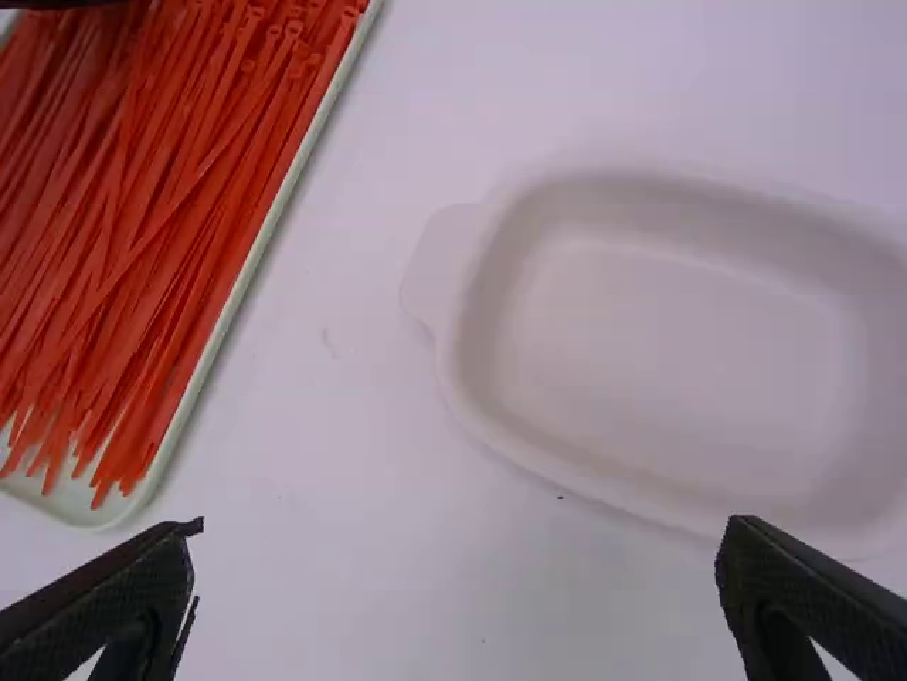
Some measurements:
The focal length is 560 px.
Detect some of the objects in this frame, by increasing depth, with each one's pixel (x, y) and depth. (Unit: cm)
- white tray: [673, 351]; 25.6 cm
- white tray: [70, 502]; 28.7 cm

